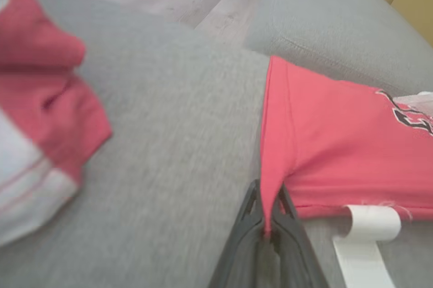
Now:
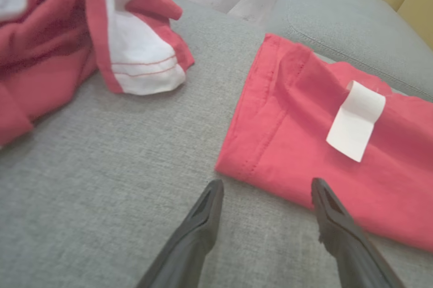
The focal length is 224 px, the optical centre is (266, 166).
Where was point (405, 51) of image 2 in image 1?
[409, 55]
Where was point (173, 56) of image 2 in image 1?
[36, 164]
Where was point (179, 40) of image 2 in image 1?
[62, 117]
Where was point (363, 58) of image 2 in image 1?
[362, 68]
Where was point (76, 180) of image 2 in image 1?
out of view
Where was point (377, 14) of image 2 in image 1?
[374, 11]
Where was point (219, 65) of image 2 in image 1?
[156, 132]
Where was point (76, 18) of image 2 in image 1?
out of view
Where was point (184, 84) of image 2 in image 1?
[82, 189]
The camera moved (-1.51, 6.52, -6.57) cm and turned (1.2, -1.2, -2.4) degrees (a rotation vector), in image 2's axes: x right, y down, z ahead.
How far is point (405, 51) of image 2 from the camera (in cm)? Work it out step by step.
In image 1: (409, 55)
Lens distortion: too large to triangulate
Depth by eye ~ 52.0 cm
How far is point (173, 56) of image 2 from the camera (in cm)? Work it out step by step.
In image 1: (36, 164)
Lens distortion: too large to triangulate
Depth by eye ~ 13.6 cm
